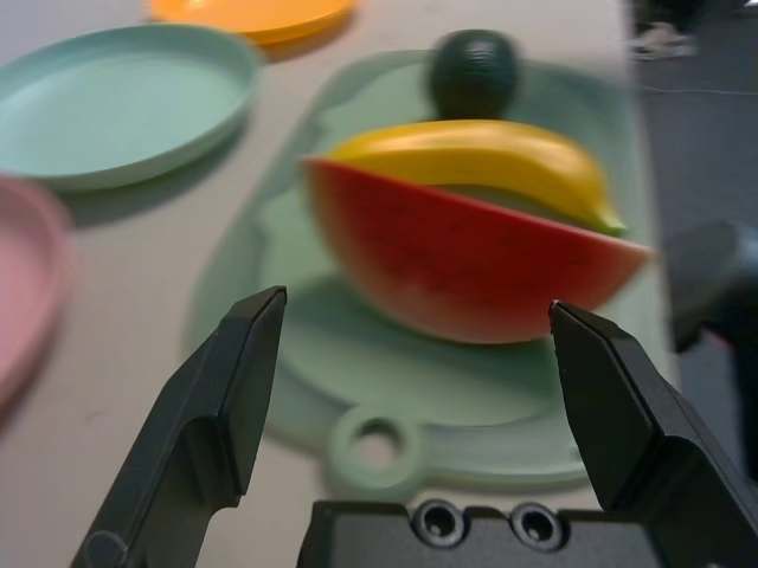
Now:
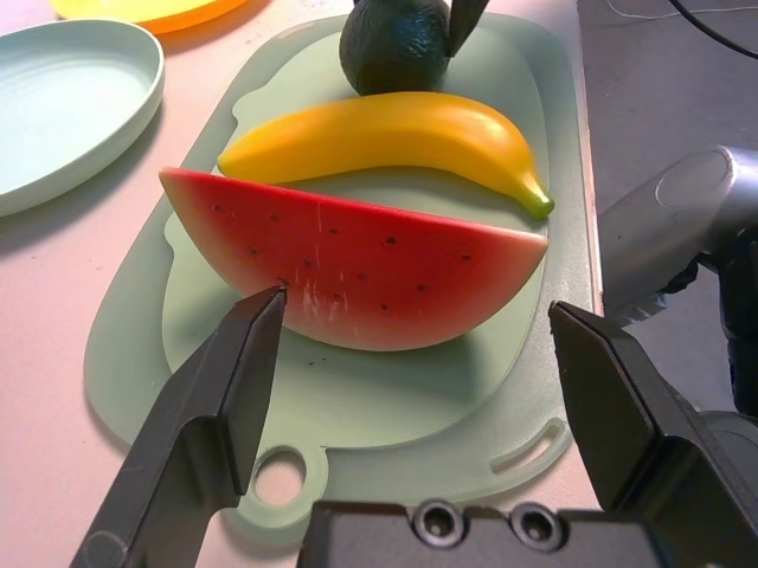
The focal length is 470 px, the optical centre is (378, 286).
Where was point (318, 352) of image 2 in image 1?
[407, 339]
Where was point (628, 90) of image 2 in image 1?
hidden
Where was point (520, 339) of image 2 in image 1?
hidden
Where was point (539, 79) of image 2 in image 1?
[602, 125]
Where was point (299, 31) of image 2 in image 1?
[377, 58]
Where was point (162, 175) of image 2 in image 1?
[305, 161]
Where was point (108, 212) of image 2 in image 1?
[199, 197]
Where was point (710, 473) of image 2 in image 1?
on the gripper
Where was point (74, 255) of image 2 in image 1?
[167, 231]
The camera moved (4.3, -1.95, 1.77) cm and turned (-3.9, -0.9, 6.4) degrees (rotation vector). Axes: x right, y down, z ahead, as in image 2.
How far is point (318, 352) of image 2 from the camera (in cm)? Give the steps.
In image 1: (407, 339)
Lens distortion: small
With the camera's turn undone = (407, 339) rotated by (3.9, 0.9, -6.4) degrees = (418, 303)
Parallax in x = 418 - 318 = 100 px
Pixels from centre = 418 - 378 = 40 px
Depth = (focal length · move right - pixels from centre · move ahead) / parallax = (470 · 4.3 - 40 · 1.77) / 100 = (2021 - 70.8) / 100 = 1950.2 / 100 = 19.5 cm
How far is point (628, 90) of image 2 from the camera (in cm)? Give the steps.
In image 1: hidden, so can't triangulate
Depth by eye ≈ 129.9 cm
